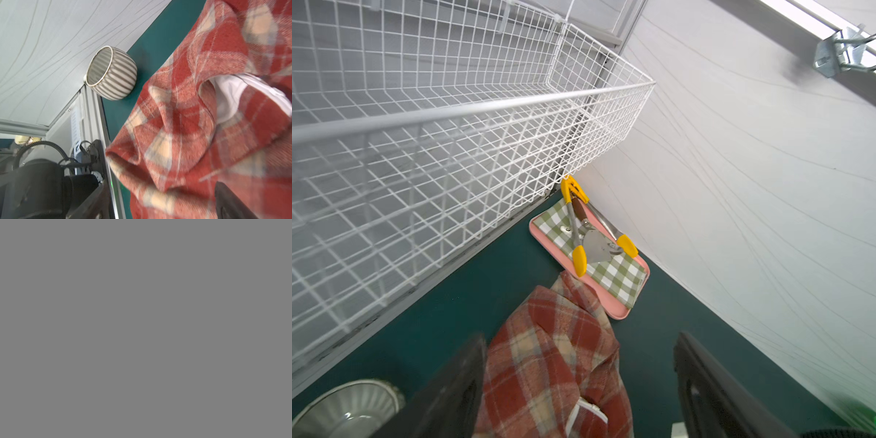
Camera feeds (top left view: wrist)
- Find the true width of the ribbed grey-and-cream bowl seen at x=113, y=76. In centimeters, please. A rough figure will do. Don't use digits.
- Eleven centimetres.
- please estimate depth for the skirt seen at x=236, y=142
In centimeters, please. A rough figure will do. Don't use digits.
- Sixteen centimetres.
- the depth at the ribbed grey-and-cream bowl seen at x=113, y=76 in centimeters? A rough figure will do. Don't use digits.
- Twenty-seven centimetres.
